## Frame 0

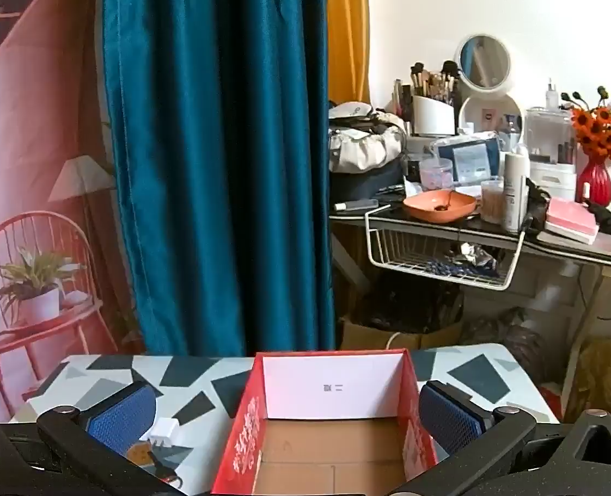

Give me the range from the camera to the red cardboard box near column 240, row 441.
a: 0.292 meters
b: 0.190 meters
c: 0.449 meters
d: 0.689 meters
c
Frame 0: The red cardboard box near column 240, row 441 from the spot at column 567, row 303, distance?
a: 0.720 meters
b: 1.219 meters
b
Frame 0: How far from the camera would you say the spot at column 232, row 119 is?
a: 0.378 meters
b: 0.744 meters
b
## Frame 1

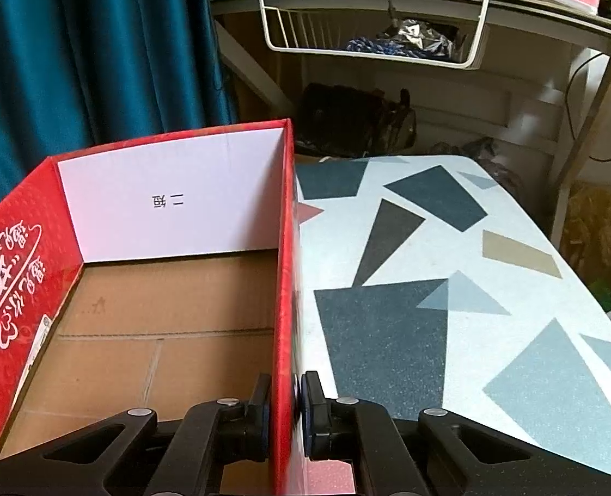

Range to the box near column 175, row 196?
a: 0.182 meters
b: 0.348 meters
b
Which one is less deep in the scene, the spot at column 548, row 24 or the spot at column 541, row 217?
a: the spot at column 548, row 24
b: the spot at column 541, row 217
a
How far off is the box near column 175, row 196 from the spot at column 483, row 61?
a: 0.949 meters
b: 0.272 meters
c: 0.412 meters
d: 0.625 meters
a
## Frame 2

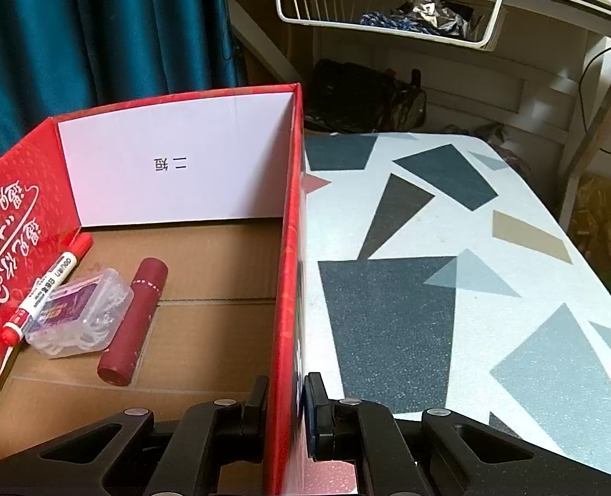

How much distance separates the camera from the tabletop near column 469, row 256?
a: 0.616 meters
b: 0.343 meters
b
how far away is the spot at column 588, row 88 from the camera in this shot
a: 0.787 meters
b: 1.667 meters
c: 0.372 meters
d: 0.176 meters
a
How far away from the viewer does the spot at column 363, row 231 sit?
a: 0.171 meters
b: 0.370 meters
b
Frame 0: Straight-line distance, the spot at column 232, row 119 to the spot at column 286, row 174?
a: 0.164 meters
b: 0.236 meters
a
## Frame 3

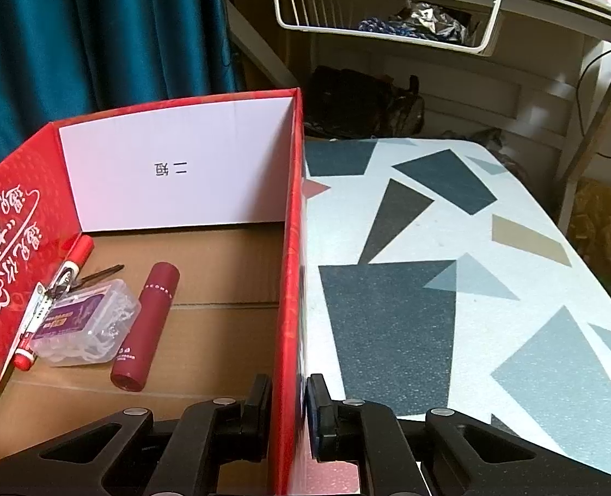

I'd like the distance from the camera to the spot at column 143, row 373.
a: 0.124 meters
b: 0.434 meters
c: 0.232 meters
c
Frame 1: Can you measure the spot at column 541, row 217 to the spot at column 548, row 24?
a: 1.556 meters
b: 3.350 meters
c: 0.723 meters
c
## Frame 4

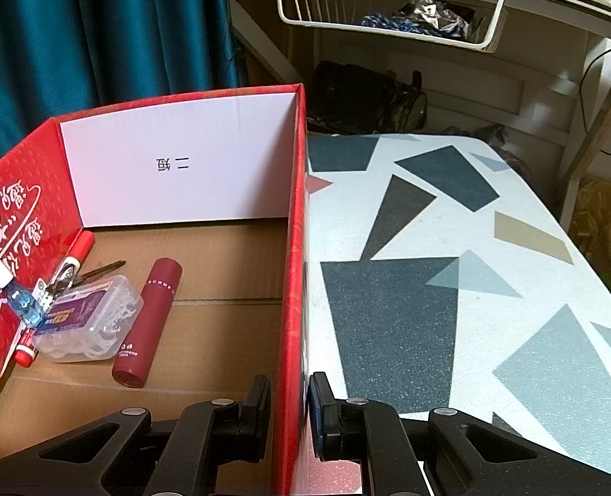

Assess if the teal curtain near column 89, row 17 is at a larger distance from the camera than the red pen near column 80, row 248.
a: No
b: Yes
b
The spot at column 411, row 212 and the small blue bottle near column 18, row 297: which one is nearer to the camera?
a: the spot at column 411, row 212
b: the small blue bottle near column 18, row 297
b
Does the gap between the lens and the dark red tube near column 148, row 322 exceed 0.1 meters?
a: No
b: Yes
b
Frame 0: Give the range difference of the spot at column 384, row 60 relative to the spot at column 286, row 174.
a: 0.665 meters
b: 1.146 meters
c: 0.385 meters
c
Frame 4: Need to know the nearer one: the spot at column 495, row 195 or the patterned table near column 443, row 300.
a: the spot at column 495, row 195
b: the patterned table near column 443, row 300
b
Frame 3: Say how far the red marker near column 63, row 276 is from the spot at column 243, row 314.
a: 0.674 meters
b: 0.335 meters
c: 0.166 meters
c
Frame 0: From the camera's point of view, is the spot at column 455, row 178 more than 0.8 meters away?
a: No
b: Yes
b
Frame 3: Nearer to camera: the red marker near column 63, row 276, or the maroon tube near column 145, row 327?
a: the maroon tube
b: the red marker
a
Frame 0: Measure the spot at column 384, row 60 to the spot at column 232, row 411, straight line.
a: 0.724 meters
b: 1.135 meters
b
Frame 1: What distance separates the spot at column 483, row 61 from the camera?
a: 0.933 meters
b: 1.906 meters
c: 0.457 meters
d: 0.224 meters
a
